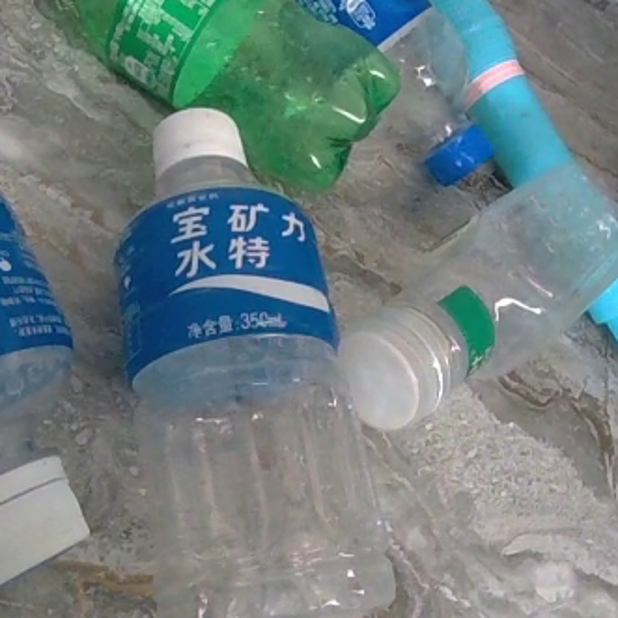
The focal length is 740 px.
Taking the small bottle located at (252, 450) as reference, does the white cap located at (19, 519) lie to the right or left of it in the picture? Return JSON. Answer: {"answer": "left"}
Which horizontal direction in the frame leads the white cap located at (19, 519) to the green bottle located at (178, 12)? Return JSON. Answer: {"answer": "right"}
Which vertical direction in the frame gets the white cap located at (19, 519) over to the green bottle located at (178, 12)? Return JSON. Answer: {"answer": "up"}
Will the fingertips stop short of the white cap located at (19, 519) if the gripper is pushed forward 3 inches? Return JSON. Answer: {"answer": false}
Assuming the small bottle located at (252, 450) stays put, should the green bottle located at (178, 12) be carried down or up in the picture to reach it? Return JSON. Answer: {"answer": "down"}
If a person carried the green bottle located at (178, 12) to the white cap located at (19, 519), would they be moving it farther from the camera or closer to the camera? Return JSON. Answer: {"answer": "closer"}
